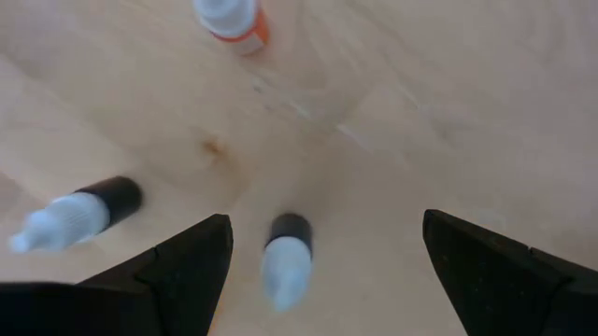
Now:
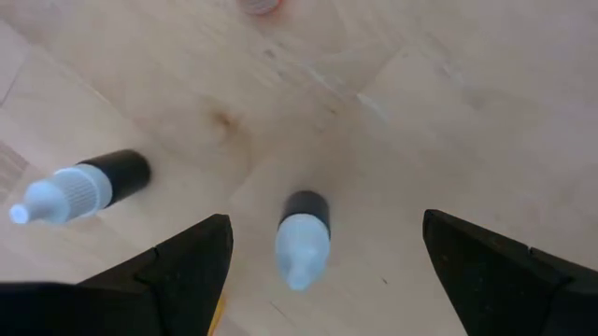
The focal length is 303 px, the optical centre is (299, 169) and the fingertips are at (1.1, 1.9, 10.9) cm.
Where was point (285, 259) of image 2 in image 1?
[272, 280]
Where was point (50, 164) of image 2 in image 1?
[44, 191]
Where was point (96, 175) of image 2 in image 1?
[92, 203]
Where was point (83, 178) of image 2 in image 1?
[79, 206]
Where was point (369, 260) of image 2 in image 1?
[351, 279]
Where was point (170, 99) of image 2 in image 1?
[162, 130]
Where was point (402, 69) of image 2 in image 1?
[378, 104]
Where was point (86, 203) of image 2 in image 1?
[81, 230]
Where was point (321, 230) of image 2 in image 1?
[304, 251]
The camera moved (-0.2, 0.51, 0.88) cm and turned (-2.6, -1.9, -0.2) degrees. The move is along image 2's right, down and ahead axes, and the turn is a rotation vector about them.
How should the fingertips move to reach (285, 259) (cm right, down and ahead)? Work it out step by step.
Match in image 1: (272, 280)
Lens distortion: small
With the camera's turn undone = (272, 280) rotated by (2.6, 1.9, 0.2) degrees = (282, 264)
Disparity in y = 264 − 259 = 5 px, too small to triangulate
Depth ≈ 9.9 cm
Right of the camera = (x − centre x) × depth / focal length = (285 − 299) × 9.9 / 303 = -0.5 cm
Down from the camera = (y − centre y) × depth / focal length = (259 − 169) × 9.9 / 303 = 2.9 cm
From the fingertips = (right, down, depth) − fingertips = (-0.5, 2.9, 9.9) − (1.1, 1.9, 10.9) = (-1.6, 1.0, -1.0) cm
Would closing now pinch that exact spot? yes
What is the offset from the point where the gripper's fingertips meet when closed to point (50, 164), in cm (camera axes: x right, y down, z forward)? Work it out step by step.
Match in image 1: (44, 191)
Lens distortion: small
With the camera's turn undone = (44, 191) rotated by (2.6, 1.9, 0.2) degrees = (61, 176)
Disparity in y = 176 − 164 = 12 px
Pixels from centre = 176 − 169 = 7 px
Depth = (focal length × move down − pixels from centre × move ahead) / disparity = (303 × 0.51 − 7 × 0.88) / 12 = (154.53 − 6.16) / 12 = 148.37 / 12 = 12.4 cm
Right of the camera = (x − centre x) × depth / focal length = (50 − 299) × 12.4 / 303 = -10.2 cm
Down from the camera = (y − centre y) × depth / focal length = (164 − 169) × 12.4 / 303 = -0.2 cm
From the fingertips = (right, down, depth) − fingertips = (-10.2, -0.2, 12.4) − (1.1, 1.9, 10.9) = (-11.3, -2.1, 1.5) cm
Would closing now pinch that exact spot? no
